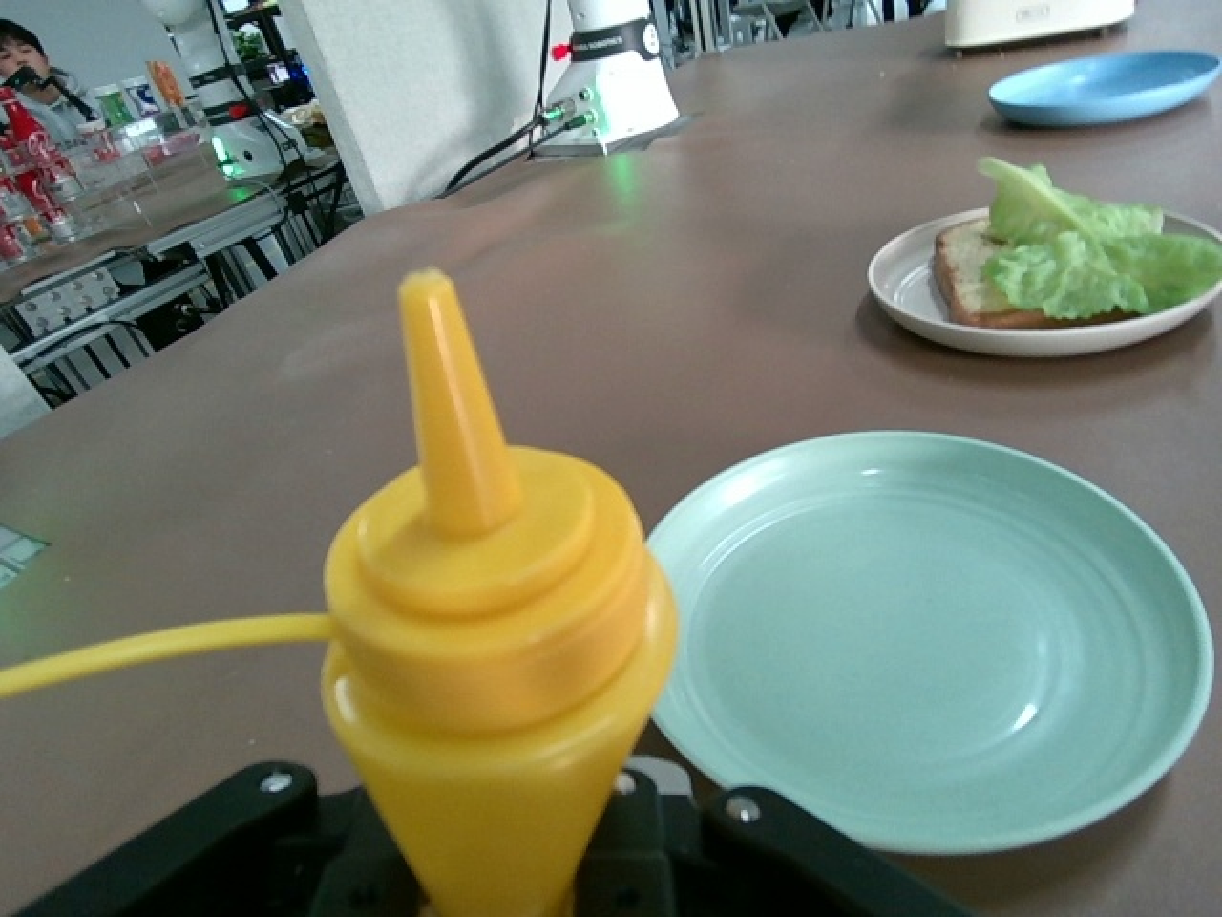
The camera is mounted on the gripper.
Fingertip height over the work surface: 0.10 m
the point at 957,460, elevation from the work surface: 0.02 m
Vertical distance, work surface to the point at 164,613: 0.00 m
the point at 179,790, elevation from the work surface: 0.00 m
